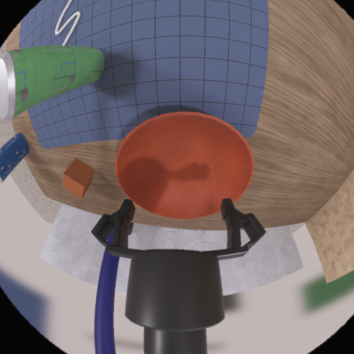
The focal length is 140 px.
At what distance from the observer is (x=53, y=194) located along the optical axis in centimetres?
32.8

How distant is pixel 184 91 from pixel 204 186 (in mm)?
163

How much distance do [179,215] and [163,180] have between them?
7.1 centimetres

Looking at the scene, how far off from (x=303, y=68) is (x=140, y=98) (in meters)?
0.247

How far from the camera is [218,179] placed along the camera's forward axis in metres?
0.229

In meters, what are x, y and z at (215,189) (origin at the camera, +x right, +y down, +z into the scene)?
(0.067, 0.022, 0.238)

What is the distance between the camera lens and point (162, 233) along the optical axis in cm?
50.0

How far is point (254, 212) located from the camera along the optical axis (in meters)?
0.332

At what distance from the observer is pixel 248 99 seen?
0.145 m

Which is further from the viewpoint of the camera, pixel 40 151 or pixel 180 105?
pixel 40 151

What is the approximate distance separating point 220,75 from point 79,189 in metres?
0.288

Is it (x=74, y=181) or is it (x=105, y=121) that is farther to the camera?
(x=74, y=181)

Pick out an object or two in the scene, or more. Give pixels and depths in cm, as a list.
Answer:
- can [68,79]: 7.5 cm
- bowl [184,164]: 22.1 cm
- block [78,178]: 20.7 cm

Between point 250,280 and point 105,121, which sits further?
point 250,280

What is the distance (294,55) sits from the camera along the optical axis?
84mm

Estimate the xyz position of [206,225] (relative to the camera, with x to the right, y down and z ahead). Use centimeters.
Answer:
(8.1, 14.1, 37.4)

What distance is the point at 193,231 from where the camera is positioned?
526 millimetres

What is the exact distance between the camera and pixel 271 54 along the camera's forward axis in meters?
0.095
